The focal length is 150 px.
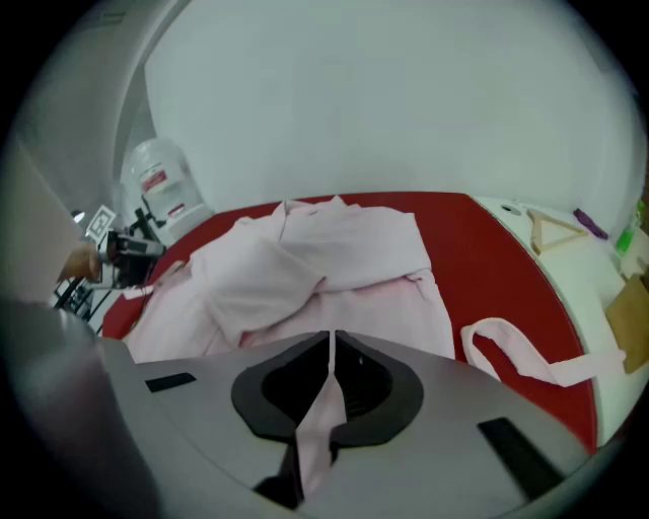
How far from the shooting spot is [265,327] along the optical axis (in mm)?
149

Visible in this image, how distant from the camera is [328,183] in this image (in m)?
0.51

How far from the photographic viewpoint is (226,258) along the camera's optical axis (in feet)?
0.95

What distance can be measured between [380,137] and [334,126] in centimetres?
14.5

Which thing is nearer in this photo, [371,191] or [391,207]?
[391,207]

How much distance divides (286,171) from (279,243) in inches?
15.32

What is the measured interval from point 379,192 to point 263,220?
37.0 cm

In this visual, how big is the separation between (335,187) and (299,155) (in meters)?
0.17

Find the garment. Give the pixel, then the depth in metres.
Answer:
(326, 253), 0.238 metres

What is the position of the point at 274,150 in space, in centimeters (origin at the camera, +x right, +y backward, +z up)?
(-20.6, -47.5, 39.6)

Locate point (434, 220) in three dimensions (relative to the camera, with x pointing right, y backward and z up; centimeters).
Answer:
(21.4, -27.6, 7.8)

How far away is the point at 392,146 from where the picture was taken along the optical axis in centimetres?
37.4

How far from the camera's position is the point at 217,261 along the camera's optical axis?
0.29 metres

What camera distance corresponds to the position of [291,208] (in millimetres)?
434

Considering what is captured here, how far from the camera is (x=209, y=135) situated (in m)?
0.47

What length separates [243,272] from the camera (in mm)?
238

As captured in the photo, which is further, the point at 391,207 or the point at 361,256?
the point at 391,207

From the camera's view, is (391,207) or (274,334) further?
(391,207)
